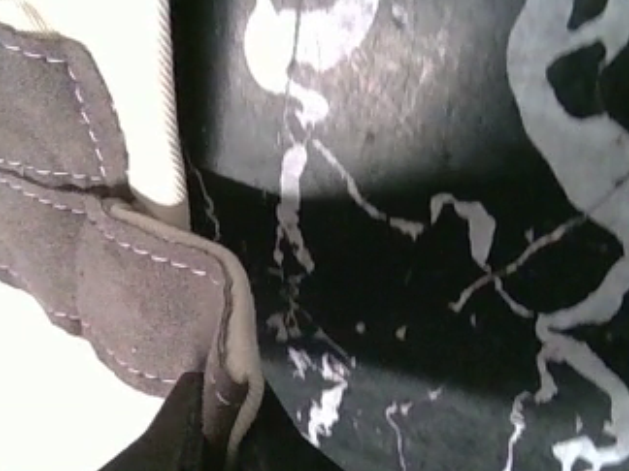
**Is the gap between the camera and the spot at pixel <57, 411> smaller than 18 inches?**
Yep

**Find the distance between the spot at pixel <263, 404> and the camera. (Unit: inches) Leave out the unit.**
4.7

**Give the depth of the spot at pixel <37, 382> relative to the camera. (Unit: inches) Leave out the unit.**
7.7

